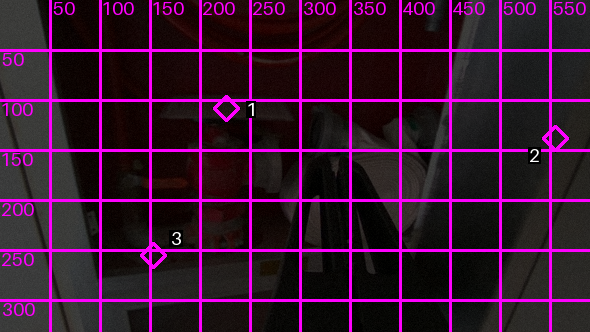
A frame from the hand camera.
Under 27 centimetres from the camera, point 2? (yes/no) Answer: no
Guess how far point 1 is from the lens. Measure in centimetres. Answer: Roughly 59.0 centimetres from the viewpoint.
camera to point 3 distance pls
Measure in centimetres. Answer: Approximately 66.7 centimetres.
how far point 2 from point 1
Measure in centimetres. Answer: About 49.8 centimetres apart.
